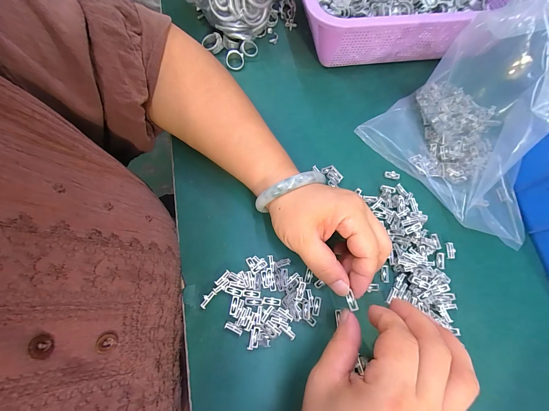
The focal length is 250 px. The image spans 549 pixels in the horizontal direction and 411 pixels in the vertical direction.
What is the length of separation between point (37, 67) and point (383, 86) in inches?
13.85

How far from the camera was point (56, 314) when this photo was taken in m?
0.154

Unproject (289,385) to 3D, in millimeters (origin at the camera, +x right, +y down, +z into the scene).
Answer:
(13, 151, 210)

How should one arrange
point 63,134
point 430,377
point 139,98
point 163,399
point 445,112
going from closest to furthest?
point 430,377 → point 63,134 → point 163,399 → point 139,98 → point 445,112

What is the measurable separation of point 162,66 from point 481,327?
15.14 inches

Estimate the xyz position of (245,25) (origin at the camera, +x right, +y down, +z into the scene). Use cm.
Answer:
(-3.6, -22.9, 32.0)

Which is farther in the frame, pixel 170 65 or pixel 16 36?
pixel 170 65

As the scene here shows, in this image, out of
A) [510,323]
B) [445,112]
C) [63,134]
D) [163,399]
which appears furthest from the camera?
[445,112]

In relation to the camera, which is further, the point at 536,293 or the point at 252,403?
the point at 536,293

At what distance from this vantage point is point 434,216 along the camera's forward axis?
0.899 ft

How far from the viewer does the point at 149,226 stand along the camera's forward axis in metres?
0.215

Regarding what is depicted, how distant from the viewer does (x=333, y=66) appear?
1.112 feet

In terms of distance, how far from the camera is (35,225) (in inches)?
5.92

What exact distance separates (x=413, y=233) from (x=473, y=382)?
13.5cm

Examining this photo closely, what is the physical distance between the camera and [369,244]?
18.5 centimetres

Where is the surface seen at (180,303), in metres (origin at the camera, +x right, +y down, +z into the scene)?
(-0.086, 0.090, 0.231)

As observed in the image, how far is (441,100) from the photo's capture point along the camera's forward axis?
312mm

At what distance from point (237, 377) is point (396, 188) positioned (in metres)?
0.245

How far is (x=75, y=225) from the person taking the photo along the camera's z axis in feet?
0.546

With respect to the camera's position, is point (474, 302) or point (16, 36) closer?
point (16, 36)

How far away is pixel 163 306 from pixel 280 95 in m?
0.268

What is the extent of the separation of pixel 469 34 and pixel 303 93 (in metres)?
0.190

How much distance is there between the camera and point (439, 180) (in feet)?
0.939
